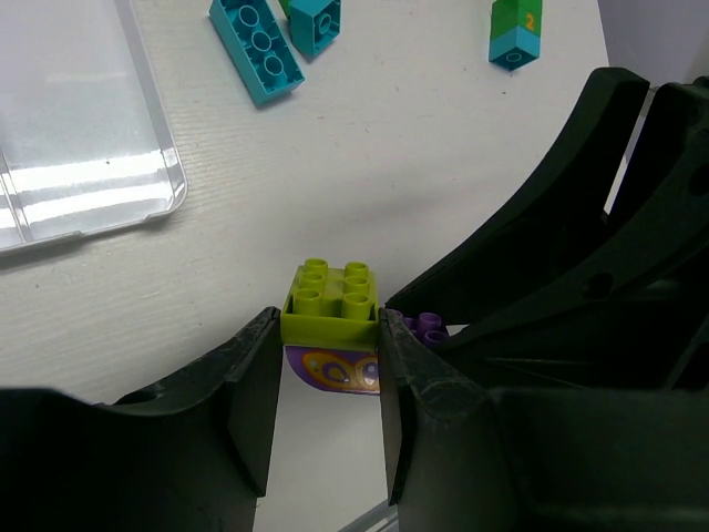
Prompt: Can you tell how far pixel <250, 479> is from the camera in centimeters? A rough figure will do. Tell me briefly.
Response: Approximately 10 centimeters.

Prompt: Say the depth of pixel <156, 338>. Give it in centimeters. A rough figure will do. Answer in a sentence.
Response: That's 26 centimeters.

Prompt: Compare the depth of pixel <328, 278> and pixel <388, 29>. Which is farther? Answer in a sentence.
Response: The farther one is pixel <388, 29>.

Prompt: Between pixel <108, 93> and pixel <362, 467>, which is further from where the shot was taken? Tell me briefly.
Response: Looks like pixel <362, 467>.

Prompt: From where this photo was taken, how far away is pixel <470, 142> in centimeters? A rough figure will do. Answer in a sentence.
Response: Its depth is about 39 centimeters.

